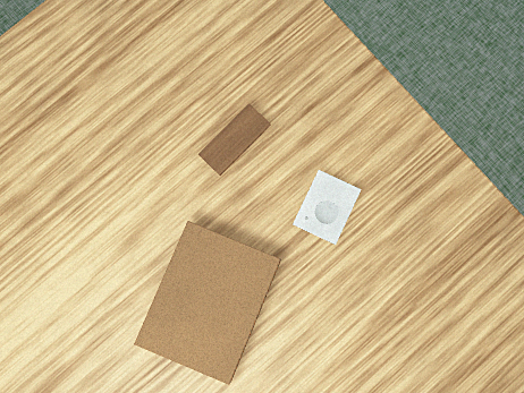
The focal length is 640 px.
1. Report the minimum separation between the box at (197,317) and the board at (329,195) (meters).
~0.040 m.
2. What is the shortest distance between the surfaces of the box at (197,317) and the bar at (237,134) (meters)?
~0.061 m.
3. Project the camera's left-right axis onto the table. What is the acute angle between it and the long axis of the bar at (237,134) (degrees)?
~46 deg.
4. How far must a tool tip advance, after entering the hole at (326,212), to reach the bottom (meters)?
~0.005 m.
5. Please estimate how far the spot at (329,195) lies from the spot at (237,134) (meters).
~0.126 m.
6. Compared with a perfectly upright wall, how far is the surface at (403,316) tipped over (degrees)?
~90 deg.
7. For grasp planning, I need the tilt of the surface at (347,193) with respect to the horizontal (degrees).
~0 deg.
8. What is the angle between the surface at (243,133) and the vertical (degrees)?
~90 deg.
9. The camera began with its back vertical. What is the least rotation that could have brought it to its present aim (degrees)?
~82 deg.
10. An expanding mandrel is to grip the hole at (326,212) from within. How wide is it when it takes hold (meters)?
~0.027 m.
